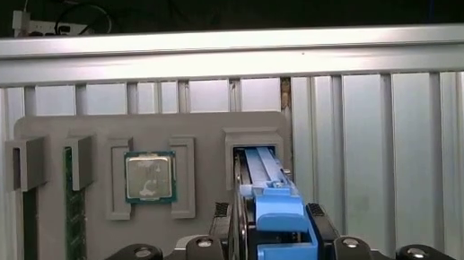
Compared with panning left, does panning the camera right carry more or less chance of the processor chip near (x=150, y=177) blocking the middle of the view?
Less
If this photo were flipped top-to-bottom, on which side would the processor chip near (x=150, y=177) appear, right or left?
Left
